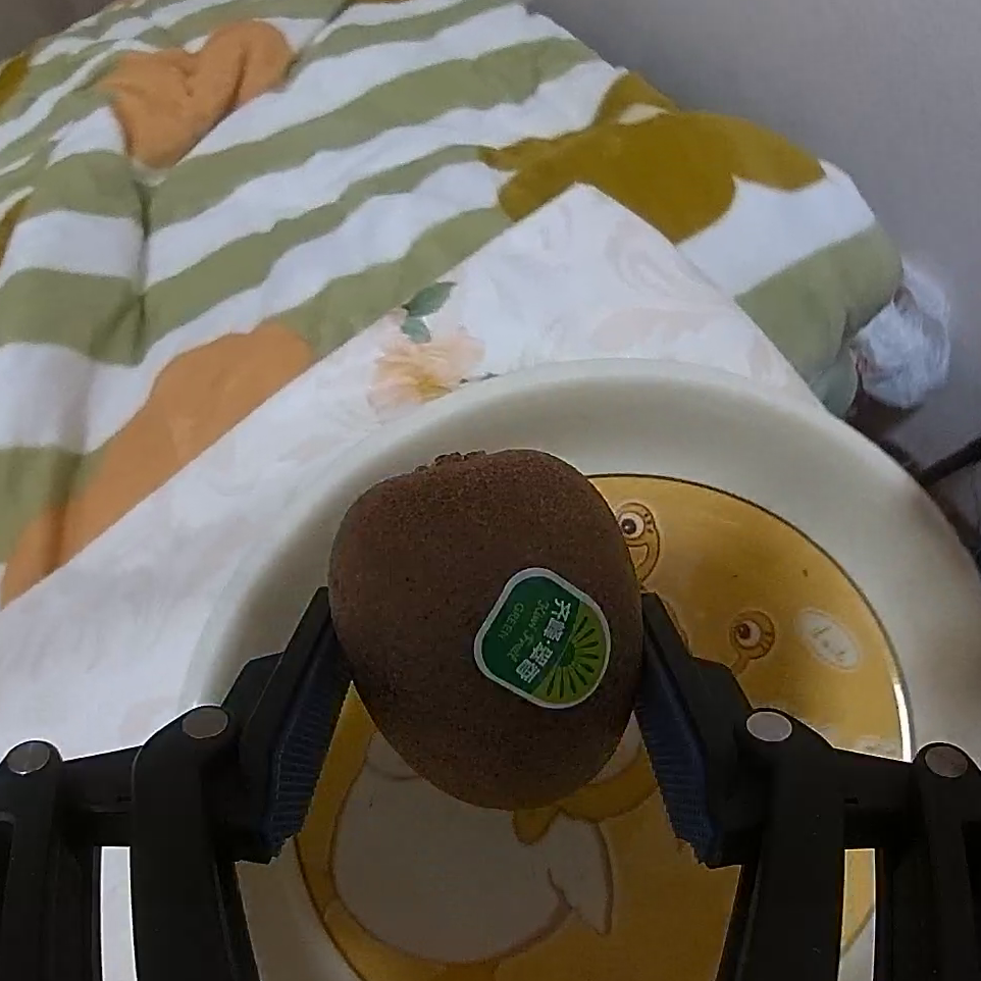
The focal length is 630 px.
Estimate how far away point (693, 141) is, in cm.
36.1
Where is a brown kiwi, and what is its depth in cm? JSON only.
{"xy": [485, 626], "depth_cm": 8.3}
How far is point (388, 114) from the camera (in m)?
0.509
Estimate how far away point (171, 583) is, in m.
0.156
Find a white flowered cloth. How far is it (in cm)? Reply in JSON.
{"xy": [108, 636], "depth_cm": 14.5}
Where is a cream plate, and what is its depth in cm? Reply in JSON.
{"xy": [710, 422], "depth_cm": 14.9}
